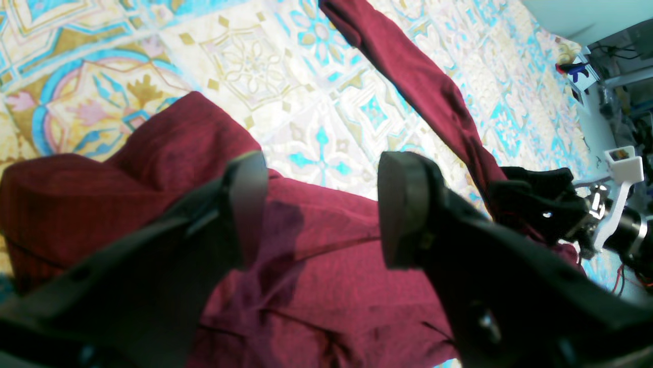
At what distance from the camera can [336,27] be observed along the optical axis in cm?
27.1

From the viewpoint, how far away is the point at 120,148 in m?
0.14

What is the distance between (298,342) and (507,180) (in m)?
0.33

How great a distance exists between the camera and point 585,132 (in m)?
0.77

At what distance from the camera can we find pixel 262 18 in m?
0.22

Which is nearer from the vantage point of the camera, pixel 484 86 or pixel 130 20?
pixel 130 20

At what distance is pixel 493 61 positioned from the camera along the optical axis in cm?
48.8

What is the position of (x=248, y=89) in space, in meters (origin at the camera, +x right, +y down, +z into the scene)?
(-0.061, -0.071, 0.202)

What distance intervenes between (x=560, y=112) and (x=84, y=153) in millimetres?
881

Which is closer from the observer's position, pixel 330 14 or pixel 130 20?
pixel 130 20

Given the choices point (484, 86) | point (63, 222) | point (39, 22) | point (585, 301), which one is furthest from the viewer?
point (484, 86)

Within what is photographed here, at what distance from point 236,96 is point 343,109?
0.10 m

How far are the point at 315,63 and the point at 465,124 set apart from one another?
0.23 metres

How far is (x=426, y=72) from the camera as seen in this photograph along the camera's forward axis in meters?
0.34

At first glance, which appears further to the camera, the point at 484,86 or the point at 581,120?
the point at 581,120

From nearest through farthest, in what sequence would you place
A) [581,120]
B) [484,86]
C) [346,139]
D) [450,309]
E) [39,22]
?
1. [450,309]
2. [39,22]
3. [346,139]
4. [484,86]
5. [581,120]

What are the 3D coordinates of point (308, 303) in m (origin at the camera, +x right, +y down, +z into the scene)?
(-0.015, 0.075, 0.179)

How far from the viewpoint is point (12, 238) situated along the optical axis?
107mm

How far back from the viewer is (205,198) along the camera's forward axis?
81 millimetres

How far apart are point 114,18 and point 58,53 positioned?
3.8 cm

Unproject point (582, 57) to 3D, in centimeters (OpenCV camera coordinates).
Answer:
(73.4, -37.9, 79.9)

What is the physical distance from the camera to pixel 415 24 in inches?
14.13

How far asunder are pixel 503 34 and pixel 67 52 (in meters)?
0.68
